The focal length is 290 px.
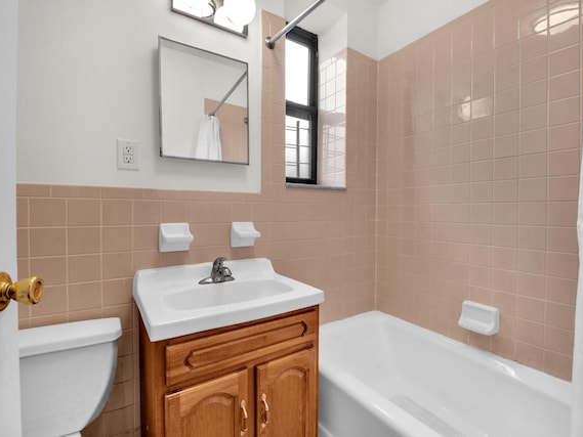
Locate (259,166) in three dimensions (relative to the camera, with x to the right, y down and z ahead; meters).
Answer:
(-0.16, -0.27, 1.54)

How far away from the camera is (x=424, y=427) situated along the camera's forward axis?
943mm

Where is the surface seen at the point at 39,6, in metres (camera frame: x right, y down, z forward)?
(-0.89, -0.75, 1.06)

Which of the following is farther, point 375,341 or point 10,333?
point 375,341

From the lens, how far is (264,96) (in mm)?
1540

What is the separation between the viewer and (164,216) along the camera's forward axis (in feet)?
4.24

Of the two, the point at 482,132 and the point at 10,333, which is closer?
the point at 10,333

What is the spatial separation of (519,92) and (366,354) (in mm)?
1585

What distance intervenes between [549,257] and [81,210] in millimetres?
1931

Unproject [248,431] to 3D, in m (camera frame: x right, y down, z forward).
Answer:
(-0.15, 0.74, 1.02)

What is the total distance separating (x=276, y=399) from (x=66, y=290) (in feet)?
2.91

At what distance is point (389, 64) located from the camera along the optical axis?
6.28 ft

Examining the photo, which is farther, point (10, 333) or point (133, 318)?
point (133, 318)

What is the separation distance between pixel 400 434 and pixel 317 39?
2.23 metres

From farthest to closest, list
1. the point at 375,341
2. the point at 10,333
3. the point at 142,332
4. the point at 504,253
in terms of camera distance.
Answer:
the point at 375,341 → the point at 504,253 → the point at 142,332 → the point at 10,333

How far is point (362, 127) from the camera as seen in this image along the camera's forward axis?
192 cm

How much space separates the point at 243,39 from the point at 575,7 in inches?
55.9

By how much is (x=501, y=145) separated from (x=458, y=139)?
8.4 inches

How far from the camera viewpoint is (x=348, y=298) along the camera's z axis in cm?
190

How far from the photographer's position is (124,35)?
1.20 metres

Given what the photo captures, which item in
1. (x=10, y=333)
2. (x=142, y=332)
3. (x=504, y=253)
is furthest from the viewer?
(x=504, y=253)

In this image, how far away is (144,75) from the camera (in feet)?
4.09

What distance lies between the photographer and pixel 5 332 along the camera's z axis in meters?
0.47
